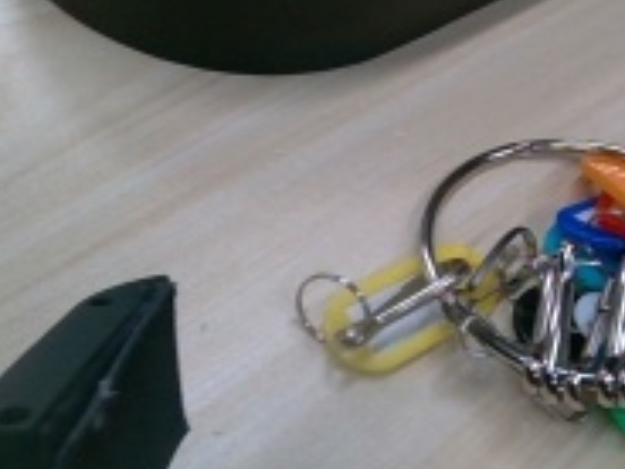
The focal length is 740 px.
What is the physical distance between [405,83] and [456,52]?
2.4 centimetres

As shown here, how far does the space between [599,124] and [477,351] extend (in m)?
0.101

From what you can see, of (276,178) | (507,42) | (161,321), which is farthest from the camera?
(507,42)

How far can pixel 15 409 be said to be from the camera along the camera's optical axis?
69 millimetres

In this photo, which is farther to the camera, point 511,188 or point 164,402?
point 511,188

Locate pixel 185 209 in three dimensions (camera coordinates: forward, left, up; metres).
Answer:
(0.183, 0.031, 0.006)

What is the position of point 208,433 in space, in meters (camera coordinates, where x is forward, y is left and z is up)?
(0.154, 0.021, -0.042)

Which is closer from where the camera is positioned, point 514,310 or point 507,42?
point 514,310

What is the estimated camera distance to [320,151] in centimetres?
20.0

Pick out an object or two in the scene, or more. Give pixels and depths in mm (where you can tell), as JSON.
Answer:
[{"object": "keyring", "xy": [501, 178]}, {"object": "keys", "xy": [575, 287], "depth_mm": 170}]

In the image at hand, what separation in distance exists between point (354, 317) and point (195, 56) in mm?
86

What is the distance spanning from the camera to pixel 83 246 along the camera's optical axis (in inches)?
6.85

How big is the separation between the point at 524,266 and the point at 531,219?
23mm

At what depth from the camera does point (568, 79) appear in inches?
9.10

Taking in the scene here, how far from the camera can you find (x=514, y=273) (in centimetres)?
18.2

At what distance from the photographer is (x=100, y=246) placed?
175 mm

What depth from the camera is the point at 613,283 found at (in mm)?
166

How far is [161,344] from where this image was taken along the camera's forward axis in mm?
94
